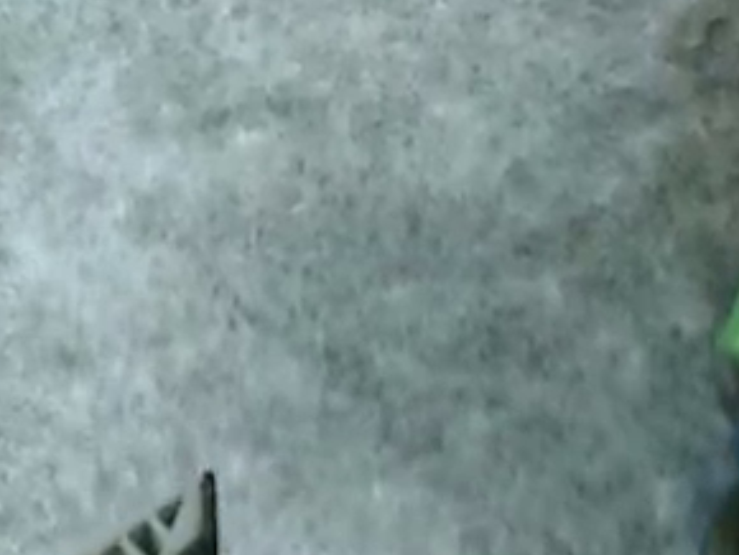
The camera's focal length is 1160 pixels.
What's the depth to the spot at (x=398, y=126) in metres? around 0.149 m
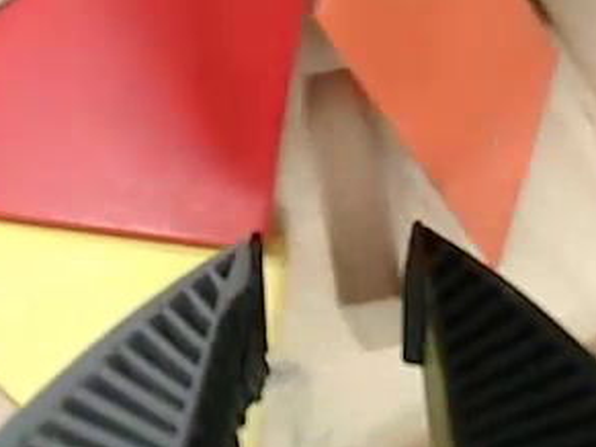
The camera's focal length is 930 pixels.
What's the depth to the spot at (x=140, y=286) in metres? around 0.151 m
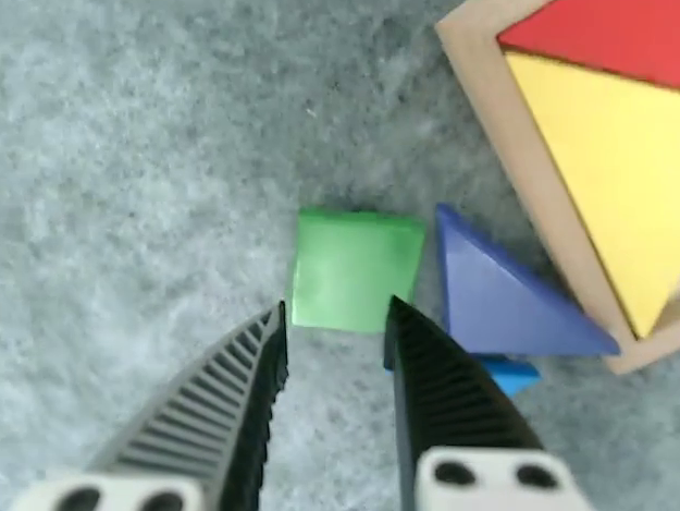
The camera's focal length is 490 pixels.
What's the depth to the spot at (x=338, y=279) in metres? around 0.139 m
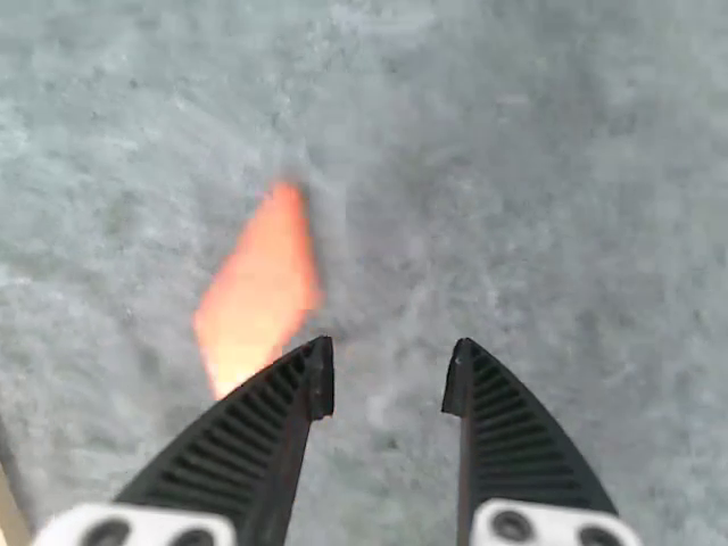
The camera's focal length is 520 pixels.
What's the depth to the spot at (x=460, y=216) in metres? around 0.154 m
